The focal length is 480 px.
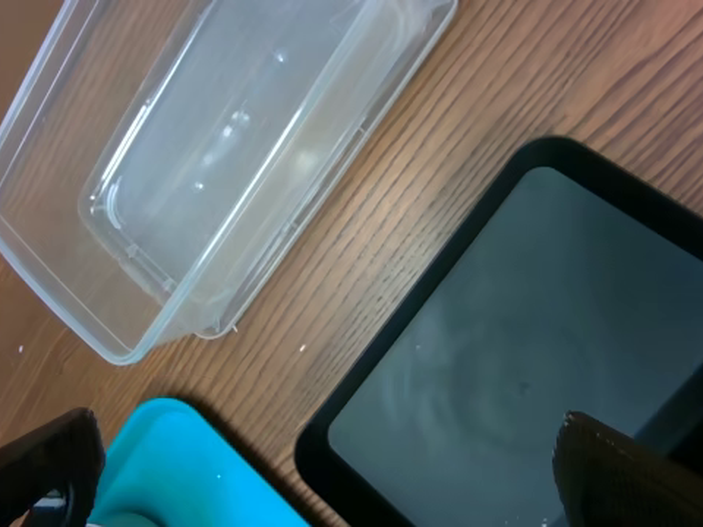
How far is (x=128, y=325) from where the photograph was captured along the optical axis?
15.87 inches

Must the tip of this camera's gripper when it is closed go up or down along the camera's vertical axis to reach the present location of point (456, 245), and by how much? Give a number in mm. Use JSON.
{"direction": "up", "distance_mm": 47}

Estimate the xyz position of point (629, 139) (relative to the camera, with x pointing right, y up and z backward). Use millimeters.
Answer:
(168, 75, -296)

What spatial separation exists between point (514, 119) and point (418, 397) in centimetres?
19.6

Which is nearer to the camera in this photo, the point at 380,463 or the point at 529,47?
the point at 529,47

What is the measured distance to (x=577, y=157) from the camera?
11.84 inches

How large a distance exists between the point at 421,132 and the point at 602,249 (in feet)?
0.451

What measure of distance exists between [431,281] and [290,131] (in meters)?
0.137

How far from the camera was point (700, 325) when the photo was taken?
282mm

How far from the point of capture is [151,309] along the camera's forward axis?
39.6 cm

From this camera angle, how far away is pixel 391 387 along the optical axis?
0.332 m

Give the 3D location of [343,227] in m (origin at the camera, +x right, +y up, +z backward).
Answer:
(-0.006, 0.026, -0.348)

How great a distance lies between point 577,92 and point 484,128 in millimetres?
59

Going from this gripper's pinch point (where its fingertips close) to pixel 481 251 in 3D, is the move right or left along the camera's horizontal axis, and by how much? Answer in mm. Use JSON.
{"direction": "right", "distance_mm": 90}

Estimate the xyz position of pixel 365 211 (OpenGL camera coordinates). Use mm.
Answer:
(10, 37, -343)

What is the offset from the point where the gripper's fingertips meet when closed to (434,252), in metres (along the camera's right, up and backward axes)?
(0.062, 0.042, -0.235)

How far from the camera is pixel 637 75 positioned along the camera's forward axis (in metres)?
0.294

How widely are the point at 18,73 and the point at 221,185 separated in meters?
0.218

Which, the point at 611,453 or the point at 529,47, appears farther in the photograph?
the point at 529,47

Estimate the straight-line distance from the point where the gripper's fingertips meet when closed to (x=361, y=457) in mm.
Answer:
265

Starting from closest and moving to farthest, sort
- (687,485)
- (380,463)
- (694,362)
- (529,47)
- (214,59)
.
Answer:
(687,485) < (694,362) < (529,47) < (380,463) < (214,59)

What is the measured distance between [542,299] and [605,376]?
2.30 inches

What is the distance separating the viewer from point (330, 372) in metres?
0.351

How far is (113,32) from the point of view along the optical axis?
40.8 cm

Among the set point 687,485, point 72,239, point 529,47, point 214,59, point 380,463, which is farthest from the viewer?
point 72,239

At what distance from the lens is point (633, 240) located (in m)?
0.292

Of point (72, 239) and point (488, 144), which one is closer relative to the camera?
point (488, 144)
